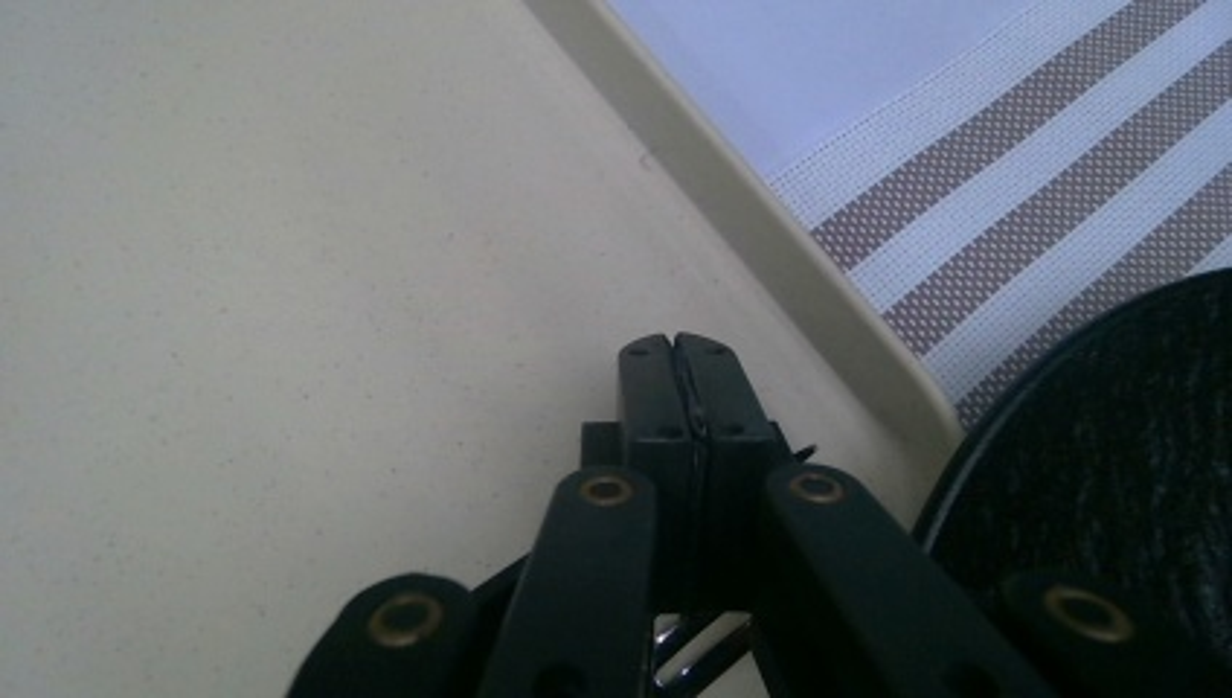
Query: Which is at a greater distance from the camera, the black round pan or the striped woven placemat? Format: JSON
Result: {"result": "striped woven placemat"}
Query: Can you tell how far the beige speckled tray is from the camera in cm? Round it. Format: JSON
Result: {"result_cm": 12}
